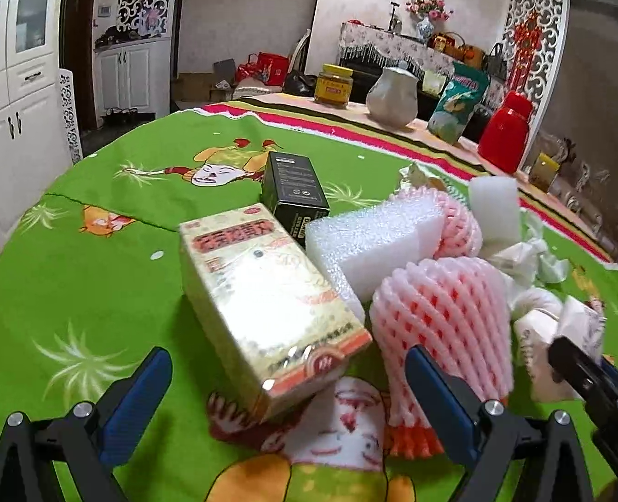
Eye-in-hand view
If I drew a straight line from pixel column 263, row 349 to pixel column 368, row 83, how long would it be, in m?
2.258 metres.
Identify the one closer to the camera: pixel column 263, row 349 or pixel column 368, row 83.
Pixel column 263, row 349.
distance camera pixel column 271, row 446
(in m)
0.112 metres.
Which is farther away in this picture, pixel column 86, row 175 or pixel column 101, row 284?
Pixel column 86, row 175.
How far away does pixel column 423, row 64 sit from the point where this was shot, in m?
1.838 metres.
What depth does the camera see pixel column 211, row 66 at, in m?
3.129 metres.
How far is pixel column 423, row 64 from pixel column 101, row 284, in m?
2.556 metres.
